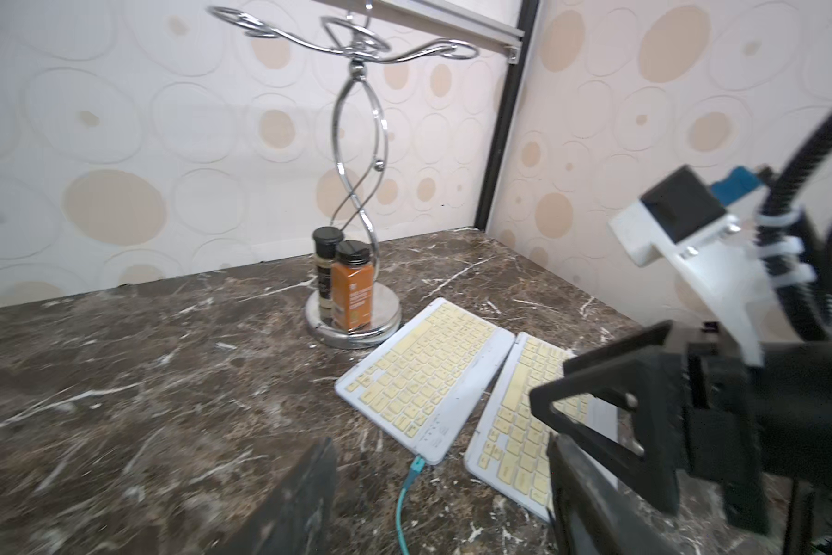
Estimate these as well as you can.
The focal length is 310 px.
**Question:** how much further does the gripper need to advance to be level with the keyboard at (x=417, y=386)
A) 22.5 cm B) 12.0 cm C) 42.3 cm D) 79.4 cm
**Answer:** A

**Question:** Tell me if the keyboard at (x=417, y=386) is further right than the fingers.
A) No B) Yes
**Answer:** A

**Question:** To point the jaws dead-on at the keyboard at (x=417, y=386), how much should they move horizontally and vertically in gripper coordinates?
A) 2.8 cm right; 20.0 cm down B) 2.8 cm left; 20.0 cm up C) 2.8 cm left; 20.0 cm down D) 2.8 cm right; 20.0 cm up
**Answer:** C

